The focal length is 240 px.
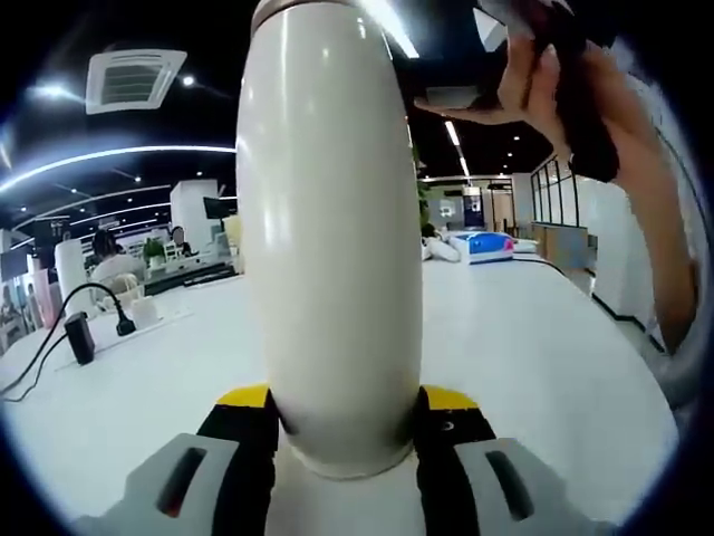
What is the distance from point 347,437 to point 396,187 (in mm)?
86

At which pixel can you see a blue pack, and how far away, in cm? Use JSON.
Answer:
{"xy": [482, 246], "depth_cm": 51.2}

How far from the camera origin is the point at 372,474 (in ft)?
0.256

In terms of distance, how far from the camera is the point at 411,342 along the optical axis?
7.6 cm

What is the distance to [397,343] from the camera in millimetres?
72

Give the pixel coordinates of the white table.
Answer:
(536,345)

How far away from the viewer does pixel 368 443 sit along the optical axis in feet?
0.242

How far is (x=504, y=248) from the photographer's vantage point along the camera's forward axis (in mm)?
511

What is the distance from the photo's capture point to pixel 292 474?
81 millimetres

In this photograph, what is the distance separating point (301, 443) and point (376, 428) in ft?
0.112

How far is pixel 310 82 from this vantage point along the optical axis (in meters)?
0.050

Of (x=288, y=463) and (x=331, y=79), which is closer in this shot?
(x=331, y=79)

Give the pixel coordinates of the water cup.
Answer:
(329, 235)

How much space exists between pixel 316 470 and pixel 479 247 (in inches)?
21.81

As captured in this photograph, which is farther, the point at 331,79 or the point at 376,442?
the point at 376,442

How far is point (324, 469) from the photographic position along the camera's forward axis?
0.079m

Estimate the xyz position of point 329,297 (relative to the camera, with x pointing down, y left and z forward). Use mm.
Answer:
(6, 8, 63)

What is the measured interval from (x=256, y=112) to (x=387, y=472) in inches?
5.92

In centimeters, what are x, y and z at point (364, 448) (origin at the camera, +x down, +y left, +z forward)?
(6.6, -0.2, 7.4)
